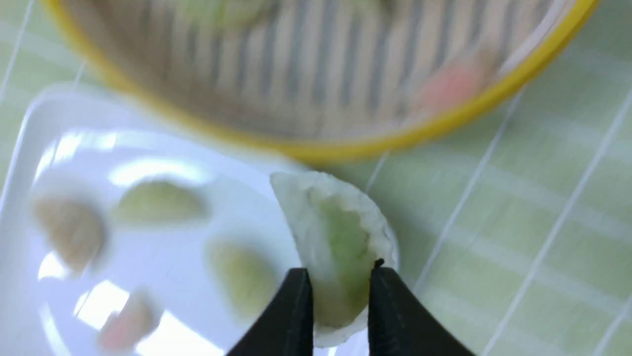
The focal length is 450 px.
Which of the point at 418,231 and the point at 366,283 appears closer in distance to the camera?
the point at 366,283

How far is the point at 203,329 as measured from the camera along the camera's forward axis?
0.858 feet

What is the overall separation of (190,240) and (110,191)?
56mm

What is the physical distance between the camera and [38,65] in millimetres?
269

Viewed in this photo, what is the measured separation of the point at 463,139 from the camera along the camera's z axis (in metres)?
0.227

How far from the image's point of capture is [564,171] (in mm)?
220

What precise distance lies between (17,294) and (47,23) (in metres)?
0.167

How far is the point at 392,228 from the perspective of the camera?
238 mm

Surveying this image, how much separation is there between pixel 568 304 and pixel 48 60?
0.319 m

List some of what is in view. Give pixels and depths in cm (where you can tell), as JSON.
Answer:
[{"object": "pale green dumpling", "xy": [340, 232]}, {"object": "plate", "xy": [163, 148], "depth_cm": 24.5}]

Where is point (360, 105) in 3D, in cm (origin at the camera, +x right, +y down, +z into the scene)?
(1.6, -3.7, 20.4)

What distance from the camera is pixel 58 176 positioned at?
0.871 ft

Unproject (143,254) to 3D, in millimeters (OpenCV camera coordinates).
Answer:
(-106, 40, 263)

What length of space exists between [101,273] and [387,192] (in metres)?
0.177

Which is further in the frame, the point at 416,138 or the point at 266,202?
the point at 266,202

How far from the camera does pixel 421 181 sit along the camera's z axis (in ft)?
0.764

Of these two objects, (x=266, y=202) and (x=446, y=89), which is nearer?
(x=446, y=89)

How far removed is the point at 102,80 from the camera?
0.262 metres
